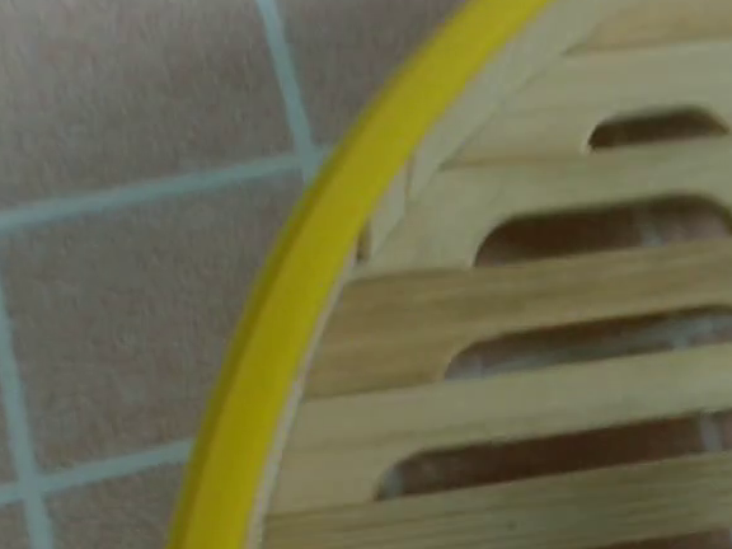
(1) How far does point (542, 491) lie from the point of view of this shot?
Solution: 137 millimetres.
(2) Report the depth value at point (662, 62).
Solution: 154 millimetres.
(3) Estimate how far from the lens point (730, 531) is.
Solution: 137 millimetres.
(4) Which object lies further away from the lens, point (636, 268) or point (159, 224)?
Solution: Point (159, 224).
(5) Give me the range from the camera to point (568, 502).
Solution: 137 millimetres.
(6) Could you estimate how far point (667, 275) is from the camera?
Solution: 149 millimetres.
